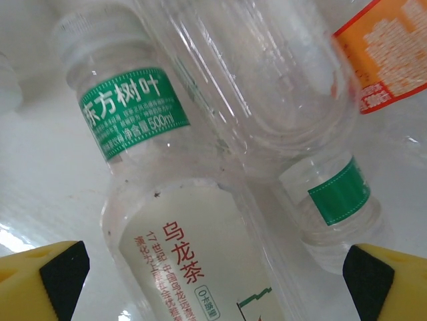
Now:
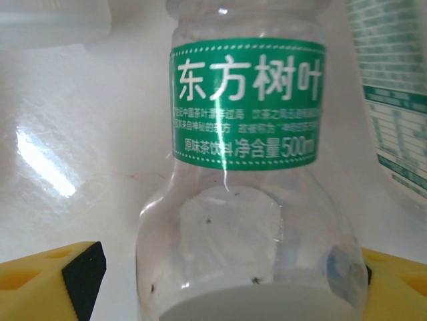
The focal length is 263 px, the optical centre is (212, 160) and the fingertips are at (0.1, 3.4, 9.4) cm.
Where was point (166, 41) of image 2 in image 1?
[73, 103]
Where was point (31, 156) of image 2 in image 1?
out of view
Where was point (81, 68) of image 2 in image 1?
[21, 129]
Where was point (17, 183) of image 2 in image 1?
out of view
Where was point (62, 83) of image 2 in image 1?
[11, 142]
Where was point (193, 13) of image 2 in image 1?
[81, 82]
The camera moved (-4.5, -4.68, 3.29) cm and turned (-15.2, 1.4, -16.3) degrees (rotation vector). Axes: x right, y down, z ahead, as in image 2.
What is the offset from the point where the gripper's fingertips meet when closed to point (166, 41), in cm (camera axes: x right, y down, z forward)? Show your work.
Same point in image 1: (73, 103)
Lens distortion: small
With the camera's turn undone = (73, 103) rotated by (15.2, -1.4, 16.3) degrees = (82, -22)
Parallax in x = 82 - 166 = -84 px
Pixels from centre = 82 - 212 = -130 px
Depth = (focal length * move right - pixels from centre * move ahead) / parallax = (263 * (-4.5) - (-130) * 3.29) / (-84) = (-1183.5 - (-427.7)) / (-84) = -755.8 / (-84) = 9.0 cm
Right of the camera = (x - centre x) * depth / focal length = (166 - 212) * 9.0 / 263 = -1.6 cm
Down from the camera = (y - centre y) * depth / focal length = (41 - 160) * 9.0 / 263 = -4.1 cm
Offset = (right, down, depth) - fingertips = (-1.6, -4.1, 9.0) - (0.1, 3.4, 9.4) = (-1.7, -7.5, -0.4) cm
Between the fingers? no
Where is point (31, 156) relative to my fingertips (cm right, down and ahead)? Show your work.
Same point in image 1: out of view, so can't triangulate
Estimated depth: about 10.1 cm
Right of the camera = (x - centre x) * depth / focal length = (31 - 212) * 10.1 / 263 = -7.0 cm
Down from the camera = (y - centre y) * depth / focal length = (156 - 160) * 10.1 / 263 = -0.2 cm
Offset = (right, down, depth) - fingertips = (-7.0, -0.2, 10.1) - (0.1, 3.4, 9.4) = (-7.1, -3.6, 0.7) cm
Between the fingers? no
